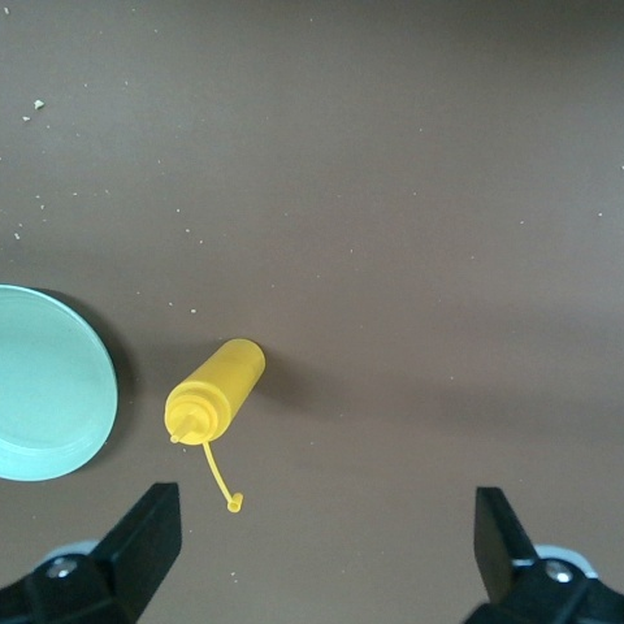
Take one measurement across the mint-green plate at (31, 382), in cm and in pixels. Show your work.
True size ≈ 19.4 cm
Edge pixels: (31, 290), (31, 480)
Size in the image = 480 − 290 = 190 px
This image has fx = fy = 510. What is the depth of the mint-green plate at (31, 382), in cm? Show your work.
Distance = focal length × true size ÷ size in the image = 510 × 19.4 ÷ 190 = 52.1 cm
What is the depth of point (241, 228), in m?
0.470
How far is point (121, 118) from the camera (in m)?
0.452
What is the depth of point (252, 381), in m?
0.446
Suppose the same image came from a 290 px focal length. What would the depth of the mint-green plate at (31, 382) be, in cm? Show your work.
Distance = focal length × true size ÷ size in the image = 290 × 19.4 ÷ 190 = 29.6 cm
